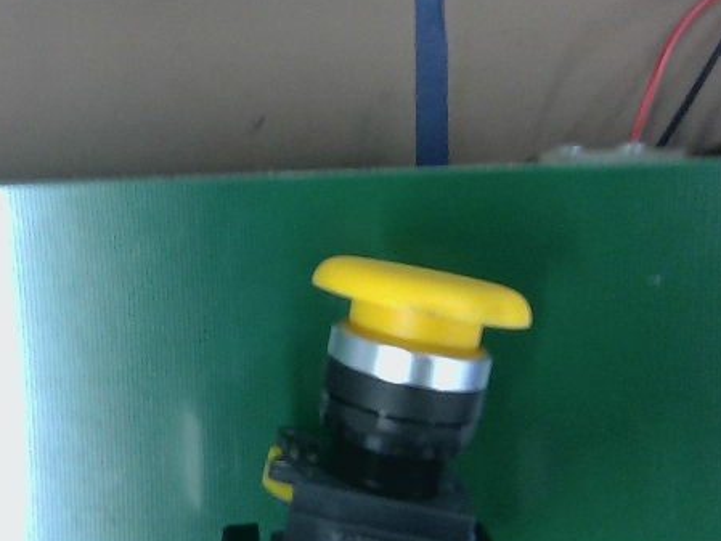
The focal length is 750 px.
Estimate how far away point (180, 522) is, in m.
0.175
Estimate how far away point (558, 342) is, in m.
0.169
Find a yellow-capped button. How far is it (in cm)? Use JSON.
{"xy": [410, 307], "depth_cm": 12.9}
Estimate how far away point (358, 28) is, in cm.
24.0
